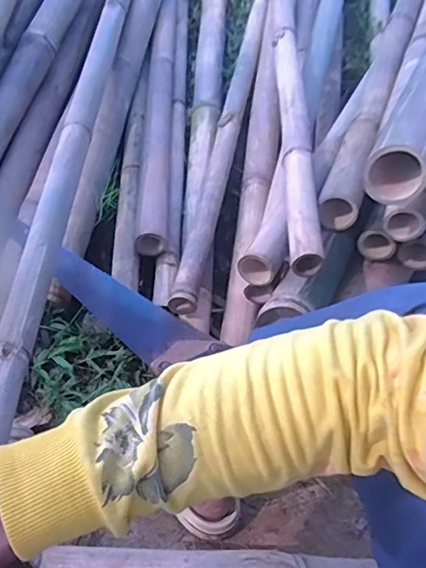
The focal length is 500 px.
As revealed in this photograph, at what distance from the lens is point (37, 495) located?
0.746ft

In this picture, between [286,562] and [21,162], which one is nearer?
[286,562]

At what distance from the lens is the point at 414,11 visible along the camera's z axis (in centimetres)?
118.9

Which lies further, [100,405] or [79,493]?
[100,405]

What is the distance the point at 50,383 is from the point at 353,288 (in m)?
0.502

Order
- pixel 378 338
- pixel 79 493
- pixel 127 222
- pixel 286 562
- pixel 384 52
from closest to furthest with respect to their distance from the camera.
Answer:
pixel 79 493 → pixel 378 338 → pixel 286 562 → pixel 127 222 → pixel 384 52

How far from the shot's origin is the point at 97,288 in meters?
0.833

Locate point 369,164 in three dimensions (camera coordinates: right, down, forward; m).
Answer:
(0.171, -0.127, 0.625)

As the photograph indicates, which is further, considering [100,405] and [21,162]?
[21,162]

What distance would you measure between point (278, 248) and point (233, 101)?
56.0 cm

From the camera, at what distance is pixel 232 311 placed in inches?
35.38

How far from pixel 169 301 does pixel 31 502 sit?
0.611 meters

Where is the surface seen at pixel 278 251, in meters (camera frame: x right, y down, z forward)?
(0.086, -0.038, 0.719)

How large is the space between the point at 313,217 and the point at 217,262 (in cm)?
33.2

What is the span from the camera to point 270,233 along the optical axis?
0.764 m

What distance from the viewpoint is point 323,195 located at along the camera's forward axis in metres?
0.768

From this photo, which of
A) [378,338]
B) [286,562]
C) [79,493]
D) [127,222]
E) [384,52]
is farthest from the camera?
[384,52]

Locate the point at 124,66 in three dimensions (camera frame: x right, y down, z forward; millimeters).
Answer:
(-202, -465, 1171)

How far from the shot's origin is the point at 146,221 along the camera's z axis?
922 mm

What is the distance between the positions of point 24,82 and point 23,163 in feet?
0.528

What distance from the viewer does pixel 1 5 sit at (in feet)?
3.438

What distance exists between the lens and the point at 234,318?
34.56 inches

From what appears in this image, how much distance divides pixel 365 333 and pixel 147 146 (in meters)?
0.892
